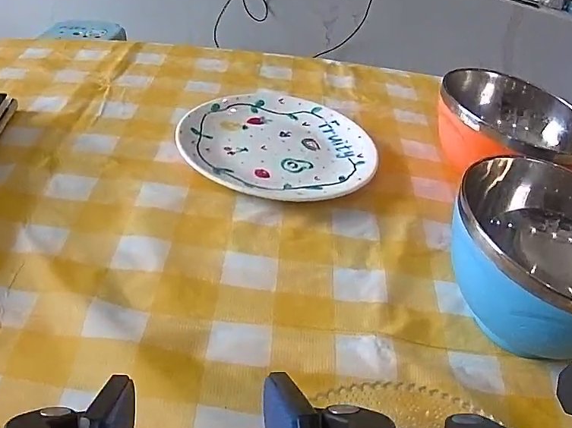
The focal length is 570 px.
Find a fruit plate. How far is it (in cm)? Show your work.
Location: (282, 148)
Opposite edges: (176, 129), (376, 164)
Span in pixels = sqrt((376 - 176)^2 + (164 - 129)^2) = 203 px
Physical span ≈ 14.2 cm
Distance from the camera = focal length * physical span / span in pixels = 570 * 14.2 / 203 = 39.9 cm
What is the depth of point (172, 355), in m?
0.263
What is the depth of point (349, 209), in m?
0.356
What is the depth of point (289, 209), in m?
0.353
